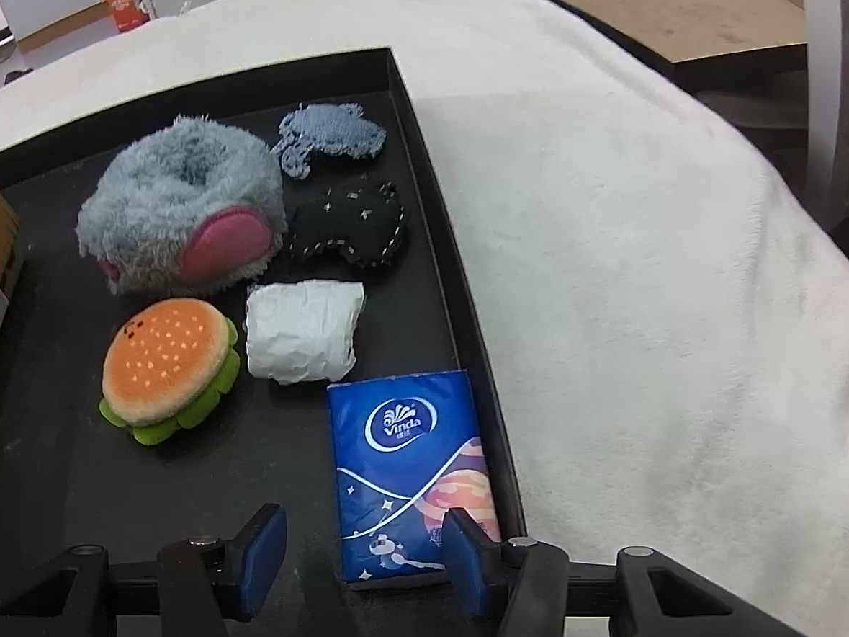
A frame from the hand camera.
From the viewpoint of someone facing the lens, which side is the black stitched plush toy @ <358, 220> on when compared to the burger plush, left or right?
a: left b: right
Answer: a: left
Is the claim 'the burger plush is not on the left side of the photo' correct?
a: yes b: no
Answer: b: no
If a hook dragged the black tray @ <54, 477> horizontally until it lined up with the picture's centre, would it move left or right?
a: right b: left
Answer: a: right
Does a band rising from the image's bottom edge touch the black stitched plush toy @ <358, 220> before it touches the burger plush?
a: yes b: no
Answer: b: no
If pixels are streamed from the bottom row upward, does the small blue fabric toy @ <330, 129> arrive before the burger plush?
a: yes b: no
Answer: b: no
